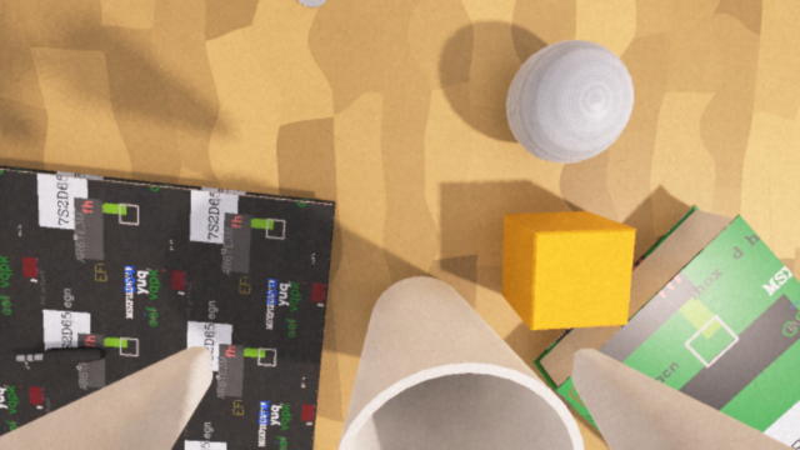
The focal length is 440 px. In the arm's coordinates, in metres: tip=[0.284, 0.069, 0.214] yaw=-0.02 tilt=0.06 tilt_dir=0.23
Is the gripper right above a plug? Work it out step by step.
Plug: at (65, 355)
Spot straight below the gripper: (379, 235)
Error right in the picture ~ -0.151 m
Error up in the picture ~ -0.053 m
Picture right, in the arm's axes = (cos(yaw), sin(yaw)) = (cos(-0.02), sin(-0.02)) = (1.000, -0.020)
Picture up, in the arm's axes = (-sin(yaw), cos(yaw)) = (0.020, 1.000)
Move = error right * picture right + error up * picture up = -0.151 * (1.000, -0.020) + (-0.053) * (0.020, 1.000) = (-0.152, -0.050) m
Target = tip + move = (0.284, 0.069) + (-0.152, -0.050) = (0.132, 0.019) m
Distance to move = sqrt((-0.152)**2 + (-0.050)**2) = 0.160 m
Lined up (within 0.02 m)? 0.160 >= 0.02, so no
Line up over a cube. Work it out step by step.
Cube: at (568, 269)
Spot straight below the gripper: (379, 235)
Error right in the picture ~ 0.082 m
Error up in the picture ~ -0.005 m
Picture right, in the arm's axes = (cos(yaw), sin(yaw)) = (cos(-0.02), sin(-0.02)) = (1.000, -0.020)
Picture up, in the arm's axes = (-sin(yaw), cos(yaw)) = (0.020, 1.000)
Move = error right * picture right + error up * picture up = 0.082 * (1.000, -0.020) + (-0.005) * (0.020, 1.000) = (0.082, -0.007) m
Target = tip + move = (0.284, 0.069) + (0.082, -0.007) = (0.366, 0.062) m
Distance to move = sqrt(0.082**2 + (-0.007)**2) = 0.082 m
Lined up before moving (within 0.02 m)? 0.082 >= 0.02, so no
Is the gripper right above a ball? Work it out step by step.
Ball: at (569, 101)
Spot straight below the gripper: (379, 235)
Error right in the picture ~ 0.074 m
Error up in the picture ~ 0.065 m
Picture right, in the arm's axes = (cos(yaw), sin(yaw)) = (cos(-0.02), sin(-0.02)) = (1.000, -0.020)
Picture up, in the arm's axes = (-sin(yaw), cos(yaw)) = (0.020, 1.000)
Move = error right * picture right + error up * picture up = 0.074 * (1.000, -0.020) + 0.065 * (0.020, 1.000) = (0.075, 0.064) m
Target = tip + move = (0.284, 0.069) + (0.075, 0.064) = (0.359, 0.133) m
Distance to move = sqrt(0.075**2 + 0.064**2) = 0.099 m
Lined up (within 0.02 m)? 0.099 >= 0.02, so no
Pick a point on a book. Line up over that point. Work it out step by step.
Book: at (165, 298)
Spot straight below the gripper: (379, 235)
Error right in the picture ~ -0.105 m
Error up in the picture ~ -0.028 m
Picture right, in the arm's axes = (cos(yaw), sin(yaw)) = (cos(-0.02), sin(-0.02)) = (1.000, -0.020)
Picture up, in the arm's axes = (-sin(yaw), cos(yaw)) = (0.020, 1.000)
Move = error right * picture right + error up * picture up = -0.105 * (1.000, -0.020) + (-0.028) * (0.020, 1.000) = (-0.106, -0.026) m
Target = tip + move = (0.284, 0.069) + (-0.106, -0.026) = (0.178, 0.043) m
Distance to move = sqrt((-0.106)**2 + (-0.026)**2) = 0.109 m
Lined up before moving (within 0.02 m)? 0.109 >= 0.02, so no
